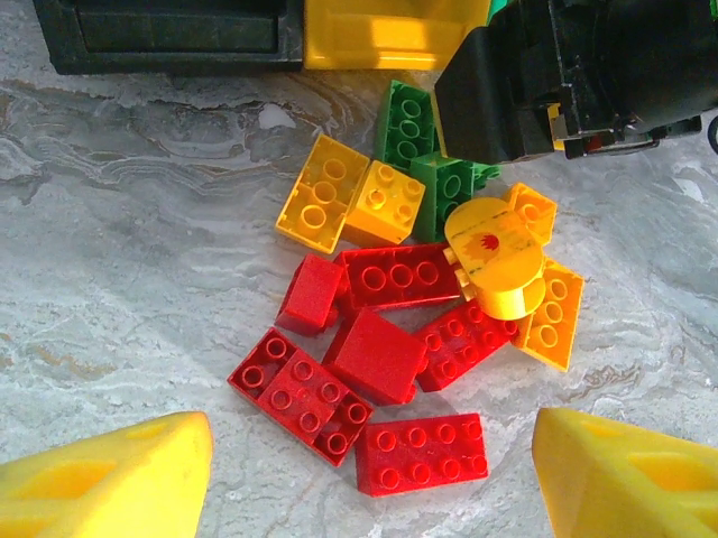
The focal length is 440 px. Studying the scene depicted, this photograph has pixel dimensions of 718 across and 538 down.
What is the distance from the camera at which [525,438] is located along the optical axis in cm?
25.4

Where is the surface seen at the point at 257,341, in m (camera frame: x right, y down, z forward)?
(-0.054, 0.036, 0.220)

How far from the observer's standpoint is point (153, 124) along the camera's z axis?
23.7cm

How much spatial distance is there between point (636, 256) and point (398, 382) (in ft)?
0.792

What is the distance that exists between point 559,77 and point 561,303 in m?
0.151

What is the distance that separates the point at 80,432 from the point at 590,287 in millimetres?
311

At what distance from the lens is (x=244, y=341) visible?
8.60 inches

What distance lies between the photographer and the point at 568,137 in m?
0.169

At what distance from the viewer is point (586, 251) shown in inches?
12.53

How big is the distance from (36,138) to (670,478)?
274 millimetres

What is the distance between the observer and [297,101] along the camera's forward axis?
274 mm

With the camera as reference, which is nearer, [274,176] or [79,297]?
[79,297]

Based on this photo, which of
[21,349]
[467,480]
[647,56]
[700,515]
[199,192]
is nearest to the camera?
[700,515]

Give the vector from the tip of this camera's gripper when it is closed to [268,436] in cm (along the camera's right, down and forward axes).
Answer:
(-4.7, 4.4, 11.6)

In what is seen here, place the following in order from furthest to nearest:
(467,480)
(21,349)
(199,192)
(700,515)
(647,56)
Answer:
1. (199,192)
2. (467,480)
3. (21,349)
4. (647,56)
5. (700,515)

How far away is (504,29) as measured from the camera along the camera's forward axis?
0.604 feet

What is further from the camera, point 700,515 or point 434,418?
point 434,418

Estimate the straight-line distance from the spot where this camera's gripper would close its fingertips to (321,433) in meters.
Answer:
0.119

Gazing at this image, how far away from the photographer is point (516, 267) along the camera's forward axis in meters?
0.220

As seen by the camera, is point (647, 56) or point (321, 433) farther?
point (321, 433)

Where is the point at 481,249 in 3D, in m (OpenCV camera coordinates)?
(0.061, -0.011, 0.229)

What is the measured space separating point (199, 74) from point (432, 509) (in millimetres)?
260

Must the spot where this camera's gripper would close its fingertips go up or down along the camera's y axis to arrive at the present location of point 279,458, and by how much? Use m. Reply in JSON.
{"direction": "down", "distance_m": 0.055}

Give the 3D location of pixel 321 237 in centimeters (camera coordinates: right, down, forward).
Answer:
(-2.2, -1.7, 22.7)

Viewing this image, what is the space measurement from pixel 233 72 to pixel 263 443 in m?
0.195

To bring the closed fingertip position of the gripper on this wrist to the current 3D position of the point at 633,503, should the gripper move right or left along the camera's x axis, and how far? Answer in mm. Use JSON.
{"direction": "right", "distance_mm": 35}

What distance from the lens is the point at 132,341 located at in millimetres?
202
